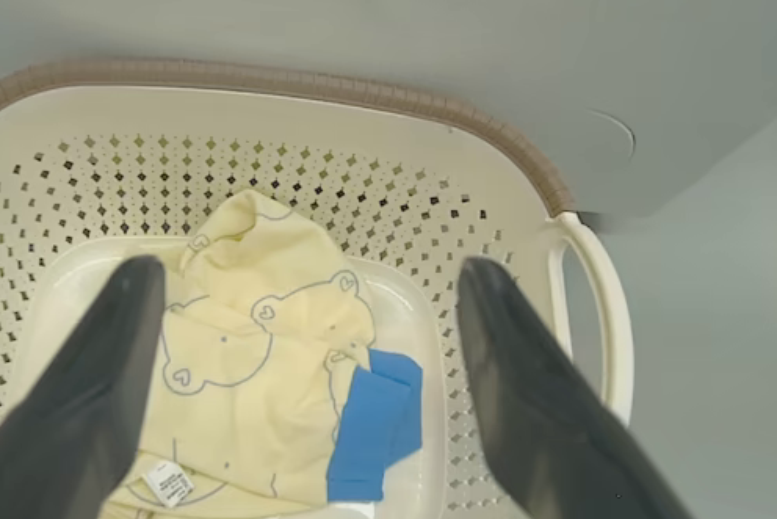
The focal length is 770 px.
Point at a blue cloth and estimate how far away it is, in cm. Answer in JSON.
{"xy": [383, 406], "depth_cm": 40.0}
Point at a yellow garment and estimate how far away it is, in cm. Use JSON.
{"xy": [265, 339], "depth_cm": 40.2}
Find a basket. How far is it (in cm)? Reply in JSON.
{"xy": [97, 151], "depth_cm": 39.1}
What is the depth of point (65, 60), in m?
0.363
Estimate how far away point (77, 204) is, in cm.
41.3
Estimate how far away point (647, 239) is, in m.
0.519
